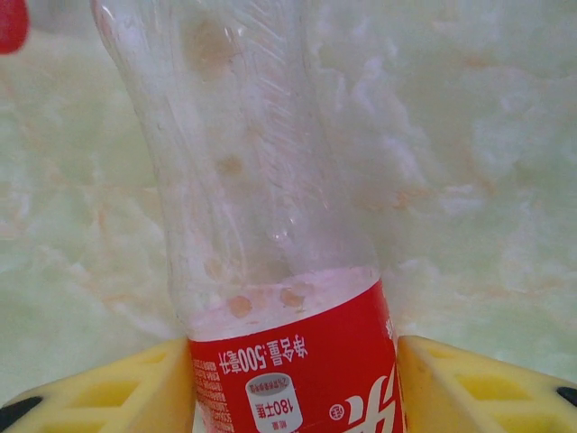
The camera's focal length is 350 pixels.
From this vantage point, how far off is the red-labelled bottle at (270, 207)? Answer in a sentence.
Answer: The red-labelled bottle at (270, 207) is at a depth of 15.3 centimeters.
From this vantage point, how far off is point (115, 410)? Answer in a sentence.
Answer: Point (115, 410) is at a depth of 6.0 centimeters.
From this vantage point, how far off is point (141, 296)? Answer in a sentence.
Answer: Point (141, 296) is at a depth of 15.3 centimeters.
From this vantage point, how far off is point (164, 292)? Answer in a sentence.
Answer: Point (164, 292) is at a depth of 15.3 centimeters.
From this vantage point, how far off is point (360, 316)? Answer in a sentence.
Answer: Point (360, 316) is at a depth of 8.0 centimeters.
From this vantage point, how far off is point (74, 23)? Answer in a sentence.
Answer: Point (74, 23) is at a depth of 15.6 centimeters.
